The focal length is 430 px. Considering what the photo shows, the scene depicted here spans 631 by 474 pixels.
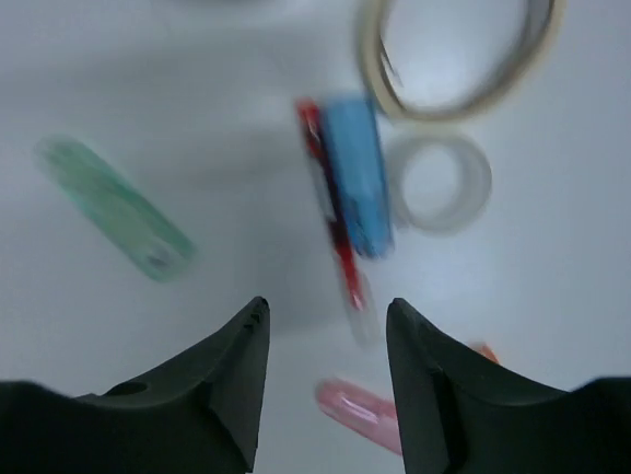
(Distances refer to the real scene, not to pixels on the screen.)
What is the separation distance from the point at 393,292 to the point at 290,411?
0.103m

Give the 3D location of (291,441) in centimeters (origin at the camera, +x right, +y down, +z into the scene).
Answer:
(-1.6, 13.6, 28.4)

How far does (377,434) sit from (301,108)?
207 mm

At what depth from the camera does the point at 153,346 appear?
265 millimetres

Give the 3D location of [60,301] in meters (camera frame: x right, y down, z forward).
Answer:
(-0.150, 0.038, 0.257)

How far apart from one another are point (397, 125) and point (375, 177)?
3.1 cm

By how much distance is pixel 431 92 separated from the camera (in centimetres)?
22.5

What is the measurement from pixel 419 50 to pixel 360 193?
0.260ft

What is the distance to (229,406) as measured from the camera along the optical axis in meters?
0.087

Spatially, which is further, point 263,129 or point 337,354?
point 337,354

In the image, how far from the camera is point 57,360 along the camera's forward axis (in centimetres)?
26.7

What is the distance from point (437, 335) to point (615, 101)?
20.7cm

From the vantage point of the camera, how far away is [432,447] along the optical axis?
0.080 m

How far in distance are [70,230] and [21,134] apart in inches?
2.18

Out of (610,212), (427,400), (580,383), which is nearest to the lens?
(427,400)

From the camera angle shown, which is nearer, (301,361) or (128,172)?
(128,172)

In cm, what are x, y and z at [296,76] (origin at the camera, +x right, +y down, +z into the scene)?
(-0.9, -8.4, 22.4)

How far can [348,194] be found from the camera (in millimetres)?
231

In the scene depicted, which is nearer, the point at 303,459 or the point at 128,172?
the point at 128,172

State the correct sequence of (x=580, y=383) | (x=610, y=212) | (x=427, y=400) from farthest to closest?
1. (x=580, y=383)
2. (x=610, y=212)
3. (x=427, y=400)

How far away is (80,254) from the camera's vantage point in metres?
0.249

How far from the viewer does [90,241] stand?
0.247m

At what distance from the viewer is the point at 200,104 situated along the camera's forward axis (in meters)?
0.228
